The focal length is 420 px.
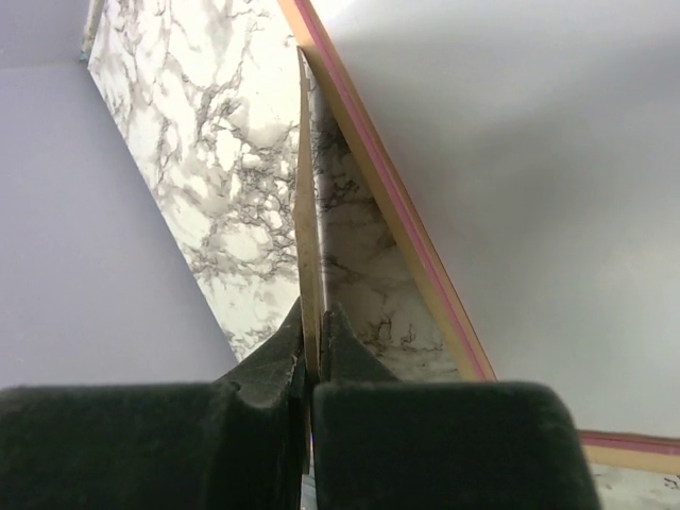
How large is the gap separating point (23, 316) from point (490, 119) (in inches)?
25.99

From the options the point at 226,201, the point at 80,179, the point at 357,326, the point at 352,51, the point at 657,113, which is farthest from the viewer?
the point at 80,179

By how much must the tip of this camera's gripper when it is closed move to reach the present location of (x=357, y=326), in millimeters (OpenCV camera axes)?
(21, 52, 289)

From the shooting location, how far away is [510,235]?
0.280 meters

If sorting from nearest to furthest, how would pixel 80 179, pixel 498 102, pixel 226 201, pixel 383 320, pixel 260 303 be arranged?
pixel 498 102 → pixel 383 320 → pixel 226 201 → pixel 260 303 → pixel 80 179

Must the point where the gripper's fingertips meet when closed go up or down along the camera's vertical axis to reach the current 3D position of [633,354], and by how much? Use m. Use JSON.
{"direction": "down", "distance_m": 0.040}

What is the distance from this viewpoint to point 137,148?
63.7cm

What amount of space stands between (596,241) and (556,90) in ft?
0.297

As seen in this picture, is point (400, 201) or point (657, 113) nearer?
point (657, 113)

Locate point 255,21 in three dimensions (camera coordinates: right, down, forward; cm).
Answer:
(-7.7, -20.6, 36.0)

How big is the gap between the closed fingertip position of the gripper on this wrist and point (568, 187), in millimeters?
178

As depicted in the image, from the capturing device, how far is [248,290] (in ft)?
1.886

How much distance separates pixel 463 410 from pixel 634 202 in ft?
0.806

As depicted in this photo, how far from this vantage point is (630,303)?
0.245m

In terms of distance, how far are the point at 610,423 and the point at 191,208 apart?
0.538m

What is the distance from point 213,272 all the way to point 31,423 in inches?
24.56

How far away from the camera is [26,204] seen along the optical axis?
611 millimetres

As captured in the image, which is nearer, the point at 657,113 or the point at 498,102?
the point at 657,113

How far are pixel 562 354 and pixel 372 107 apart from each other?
22.5 cm

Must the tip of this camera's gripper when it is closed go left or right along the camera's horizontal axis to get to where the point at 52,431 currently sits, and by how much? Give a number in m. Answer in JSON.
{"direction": "left", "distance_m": 0.016}

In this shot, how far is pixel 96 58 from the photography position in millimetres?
610

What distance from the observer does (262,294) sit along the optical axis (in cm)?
55.0

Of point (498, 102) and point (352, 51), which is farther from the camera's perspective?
point (352, 51)

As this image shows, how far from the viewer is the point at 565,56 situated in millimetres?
217

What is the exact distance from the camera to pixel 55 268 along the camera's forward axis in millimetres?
619

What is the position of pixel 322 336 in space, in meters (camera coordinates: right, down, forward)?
(-0.005, 0.020, 0.108)

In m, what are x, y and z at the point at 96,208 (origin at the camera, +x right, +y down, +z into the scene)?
(-0.399, -0.079, 0.666)
